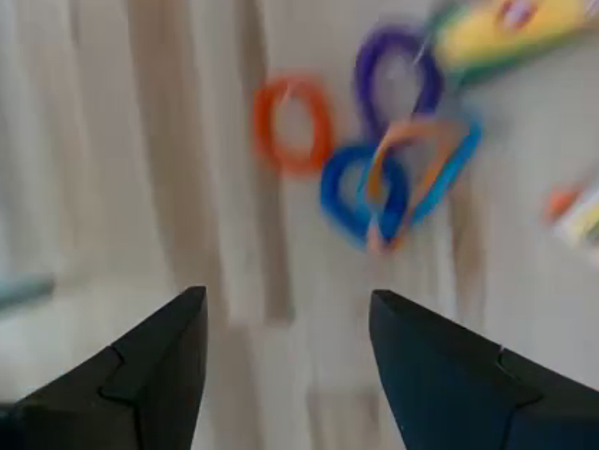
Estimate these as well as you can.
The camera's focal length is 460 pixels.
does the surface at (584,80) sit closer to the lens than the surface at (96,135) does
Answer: yes
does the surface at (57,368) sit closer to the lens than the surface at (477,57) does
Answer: no
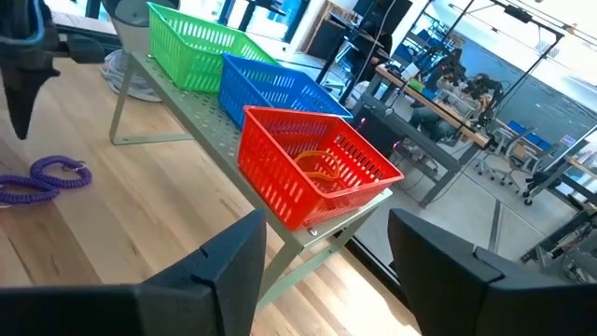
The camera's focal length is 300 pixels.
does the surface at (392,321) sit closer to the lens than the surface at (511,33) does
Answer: yes
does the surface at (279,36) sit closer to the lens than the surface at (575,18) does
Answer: no
